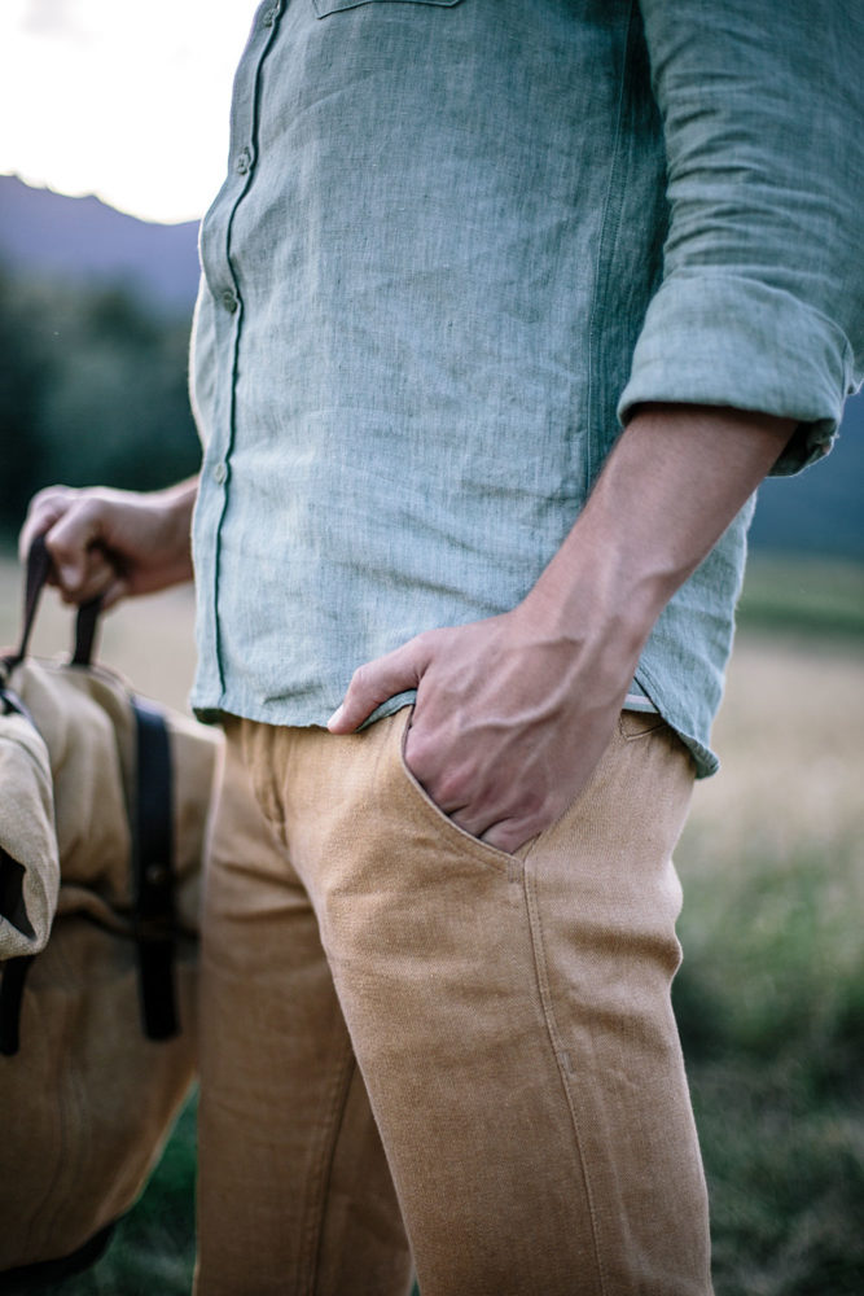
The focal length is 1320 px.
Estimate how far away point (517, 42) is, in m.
0.793
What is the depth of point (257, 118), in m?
0.884
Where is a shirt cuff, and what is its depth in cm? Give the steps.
Location: (742, 359)
Edge pixels: (644, 325), (846, 393)
Size in pixels = sqrt((846 - 644)^2 + (393 - 325)^2) = 213 px
Real size ≈ 11.5 cm
Depth = focal length * real size / size in pixels = 1320 * 11.5 / 213 = 71.3 cm
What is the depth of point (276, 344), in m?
0.853
